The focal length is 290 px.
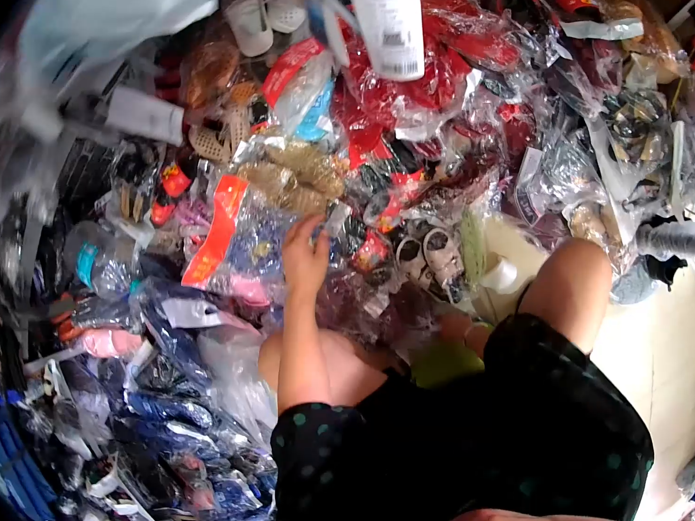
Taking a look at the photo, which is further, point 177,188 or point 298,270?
point 177,188

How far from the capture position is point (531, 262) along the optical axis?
0.713 metres

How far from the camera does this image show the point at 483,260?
0.697 m

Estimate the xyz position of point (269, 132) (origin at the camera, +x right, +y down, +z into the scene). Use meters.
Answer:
(-0.175, -0.279, 0.570)

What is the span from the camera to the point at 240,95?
0.510 meters

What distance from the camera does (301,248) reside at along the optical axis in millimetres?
424

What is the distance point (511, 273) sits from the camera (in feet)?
2.355

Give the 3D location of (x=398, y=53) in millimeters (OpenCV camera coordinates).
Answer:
(29, -134, 149)

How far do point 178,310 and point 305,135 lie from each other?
0.467m

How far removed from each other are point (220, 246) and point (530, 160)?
658 mm

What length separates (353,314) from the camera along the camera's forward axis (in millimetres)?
692

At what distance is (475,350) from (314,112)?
0.560 metres

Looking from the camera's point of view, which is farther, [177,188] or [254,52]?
[177,188]

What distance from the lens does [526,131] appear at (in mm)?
517

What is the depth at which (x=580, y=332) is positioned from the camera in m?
0.341

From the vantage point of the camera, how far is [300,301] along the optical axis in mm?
416

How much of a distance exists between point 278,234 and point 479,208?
1.621 ft

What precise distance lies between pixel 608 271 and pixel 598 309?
0.222 ft

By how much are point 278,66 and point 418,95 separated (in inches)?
9.87

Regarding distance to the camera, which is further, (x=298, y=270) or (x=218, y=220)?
(x=218, y=220)

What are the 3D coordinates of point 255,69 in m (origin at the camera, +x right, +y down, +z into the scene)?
(-0.181, -0.353, 0.432)
